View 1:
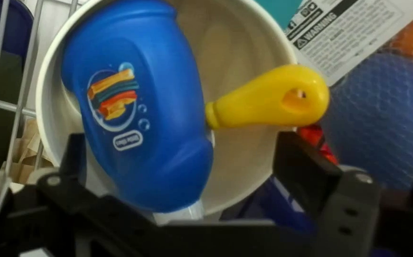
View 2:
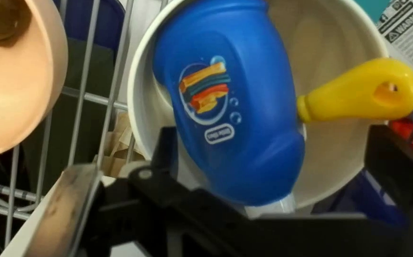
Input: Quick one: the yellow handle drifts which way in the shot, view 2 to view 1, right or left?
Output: left
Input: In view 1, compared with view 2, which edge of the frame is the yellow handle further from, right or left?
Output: right
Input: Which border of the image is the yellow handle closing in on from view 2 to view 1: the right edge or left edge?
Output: left edge
